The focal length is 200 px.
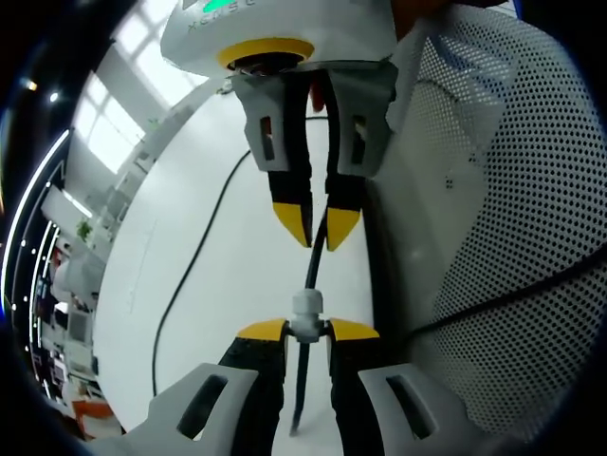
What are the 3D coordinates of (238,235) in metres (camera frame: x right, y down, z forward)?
(-0.107, 0.008, 0.305)

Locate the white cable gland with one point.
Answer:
(305,313)

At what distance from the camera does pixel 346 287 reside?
20.2cm

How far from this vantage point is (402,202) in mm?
225

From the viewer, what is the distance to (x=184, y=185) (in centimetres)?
51.3

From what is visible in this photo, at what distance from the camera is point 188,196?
0.46 meters

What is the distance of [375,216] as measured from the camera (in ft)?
0.77

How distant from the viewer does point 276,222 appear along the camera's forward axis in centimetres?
28.5

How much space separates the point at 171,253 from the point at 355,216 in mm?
414

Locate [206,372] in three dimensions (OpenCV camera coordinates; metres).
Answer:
(-0.035, 0.049, 0.050)

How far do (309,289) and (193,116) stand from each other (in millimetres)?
1815

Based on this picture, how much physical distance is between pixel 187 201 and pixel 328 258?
410mm

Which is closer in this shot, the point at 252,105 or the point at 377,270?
the point at 252,105

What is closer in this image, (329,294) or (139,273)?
(329,294)

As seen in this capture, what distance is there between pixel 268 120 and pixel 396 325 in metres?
0.20

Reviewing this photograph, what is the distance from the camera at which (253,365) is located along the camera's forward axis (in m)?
0.06

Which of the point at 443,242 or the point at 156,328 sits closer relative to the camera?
the point at 443,242

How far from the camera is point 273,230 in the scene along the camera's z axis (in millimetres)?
280
